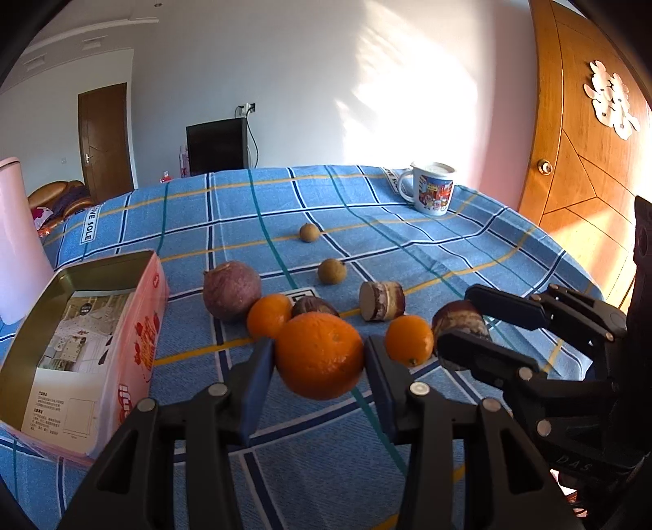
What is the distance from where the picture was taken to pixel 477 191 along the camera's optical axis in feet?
1.48

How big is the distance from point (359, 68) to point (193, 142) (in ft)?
4.66

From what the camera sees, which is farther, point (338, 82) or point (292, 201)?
point (338, 82)

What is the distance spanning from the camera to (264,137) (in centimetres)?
145.7

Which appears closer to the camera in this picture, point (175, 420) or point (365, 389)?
point (175, 420)

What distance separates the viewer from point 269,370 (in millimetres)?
103

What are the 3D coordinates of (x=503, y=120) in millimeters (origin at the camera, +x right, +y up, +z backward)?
(797, 681, -683)

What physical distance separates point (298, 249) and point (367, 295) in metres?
0.13

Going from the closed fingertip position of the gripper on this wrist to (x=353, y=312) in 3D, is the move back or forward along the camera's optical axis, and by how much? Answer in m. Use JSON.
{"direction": "forward", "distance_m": 0.085}

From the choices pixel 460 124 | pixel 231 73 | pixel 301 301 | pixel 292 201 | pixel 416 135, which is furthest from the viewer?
pixel 231 73

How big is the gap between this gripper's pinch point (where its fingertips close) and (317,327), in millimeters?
20

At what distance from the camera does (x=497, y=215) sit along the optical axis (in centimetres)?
38.6

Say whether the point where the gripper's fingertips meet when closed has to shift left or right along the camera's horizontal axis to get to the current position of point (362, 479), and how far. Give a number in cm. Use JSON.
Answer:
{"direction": "right", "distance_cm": 2.4}

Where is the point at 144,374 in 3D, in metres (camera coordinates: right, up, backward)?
(-0.123, -0.068, -0.136)

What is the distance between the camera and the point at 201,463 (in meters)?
0.04

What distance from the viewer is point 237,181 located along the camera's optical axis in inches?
15.66

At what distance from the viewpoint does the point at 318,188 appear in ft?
1.44

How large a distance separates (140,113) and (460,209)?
4060mm

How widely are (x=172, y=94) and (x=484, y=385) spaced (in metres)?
3.10

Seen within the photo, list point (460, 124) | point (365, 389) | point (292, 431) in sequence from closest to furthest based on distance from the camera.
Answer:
1. point (292, 431)
2. point (365, 389)
3. point (460, 124)

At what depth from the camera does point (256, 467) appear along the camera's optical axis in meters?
0.10

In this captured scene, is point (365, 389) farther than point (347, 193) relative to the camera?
No

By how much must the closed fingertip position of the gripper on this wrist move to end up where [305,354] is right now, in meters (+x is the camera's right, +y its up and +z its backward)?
(-0.006, 0.002, 0.025)

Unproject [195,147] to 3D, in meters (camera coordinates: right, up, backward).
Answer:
(-1.004, 1.071, -1.644)

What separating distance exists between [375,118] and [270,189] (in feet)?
3.22

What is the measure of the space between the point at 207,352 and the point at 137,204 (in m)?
0.33

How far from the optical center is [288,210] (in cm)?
39.4
